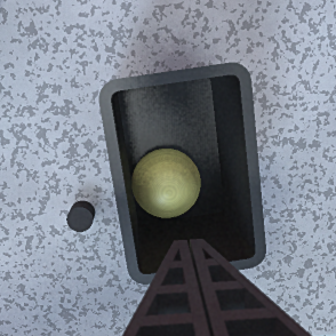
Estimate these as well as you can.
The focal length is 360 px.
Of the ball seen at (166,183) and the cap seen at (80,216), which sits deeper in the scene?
cap
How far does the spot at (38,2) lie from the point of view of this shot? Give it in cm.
20
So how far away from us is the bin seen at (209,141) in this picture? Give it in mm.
229
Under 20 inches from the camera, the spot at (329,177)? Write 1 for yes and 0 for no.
1
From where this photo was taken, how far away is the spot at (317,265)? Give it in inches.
10
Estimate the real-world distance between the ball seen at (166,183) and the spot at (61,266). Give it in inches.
4
